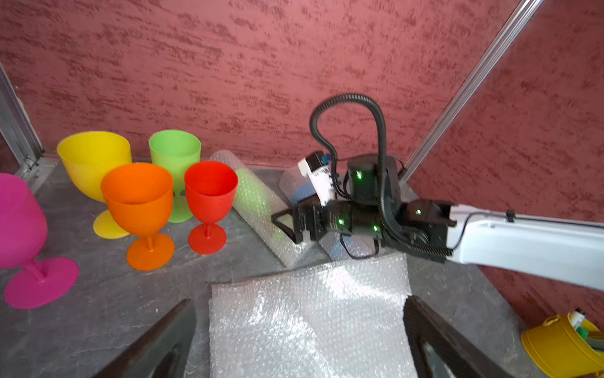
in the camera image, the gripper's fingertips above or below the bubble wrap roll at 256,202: Below.
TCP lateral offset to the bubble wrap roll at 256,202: Left by 9.4 cm.
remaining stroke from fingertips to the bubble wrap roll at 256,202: 34.1 cm.
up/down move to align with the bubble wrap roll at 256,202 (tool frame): Down by 15.1 cm.
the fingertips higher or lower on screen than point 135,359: Higher.
